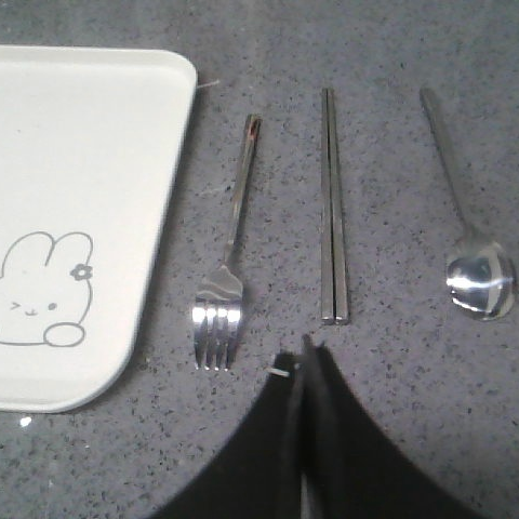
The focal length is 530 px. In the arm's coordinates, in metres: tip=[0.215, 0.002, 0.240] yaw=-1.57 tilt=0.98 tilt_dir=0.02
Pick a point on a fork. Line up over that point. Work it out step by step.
Fork: pixel (217, 313)
Spot straight below the gripper: (321, 509)
Error right in the picture: about -0.050 m
Error up in the picture: about 0.093 m
Picture right, in the arm's axes = (cos(yaw), sin(yaw)) = (cos(-1.57), sin(-1.57)) = (0.001, -1.000)
Picture up, in the arm's axes = (-sin(yaw), cos(yaw)) = (1.000, 0.001)
Move = error right * picture right + error up * picture up = -0.050 * (0.001, -1.000) + 0.093 * (1.000, 0.001) = (0.093, 0.050) m
New position = tip + move = (0.215, 0.002) + (0.093, 0.050) = (0.308, 0.052) m
Length of the move = sqrt(0.093^2 + 0.050^2) = 0.106 m
Lined up to begin with (within 0.02 m)? 0.106 >= 0.02, so no
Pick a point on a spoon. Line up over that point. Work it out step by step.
Spoon: pixel (482, 280)
Spot straight below the gripper: (321, 509)
Error right in the picture: about 0.092 m
Error up in the picture: about 0.111 m
Picture right, in the arm's axes = (cos(yaw), sin(yaw)) = (cos(-1.57), sin(-1.57)) = (0.001, -1.000)
Picture up, in the arm's axes = (-sin(yaw), cos(yaw)) = (1.000, 0.001)
Move = error right * picture right + error up * picture up = 0.092 * (0.001, -1.000) + 0.111 * (1.000, 0.001) = (0.111, -0.092) m
New position = tip + move = (0.215, 0.002) + (0.111, -0.092) = (0.326, -0.090) m
Length of the move = sqrt(0.111^2 + (-0.092)^2) = 0.144 m
Lined up to begin with (within 0.02 m)? 0.144 >= 0.02, so no
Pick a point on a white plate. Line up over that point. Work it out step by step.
White plate: pixel (68, 134)
Spot straight below the gripper: (321, 509)
Error right in the picture: about -0.159 m
Error up in the picture: about 0.228 m
Picture right, in the arm's axes = (cos(yaw), sin(yaw)) = (cos(-1.57), sin(-1.57)) = (0.001, -1.000)
Picture up, in the arm's axes = (-sin(yaw), cos(yaw)) = (1.000, 0.001)
Move = error right * picture right + error up * picture up = -0.159 * (0.001, -1.000) + 0.228 * (1.000, 0.001) = (0.228, 0.159) m
New position = tip + move = (0.215, 0.002) + (0.228, 0.159) = (0.443, 0.161) m
Length of the move = sqrt(0.228^2 + 0.159^2) = 0.278 m
Lined up to begin with (within 0.02 m)? 0.278 >= 0.02, so no
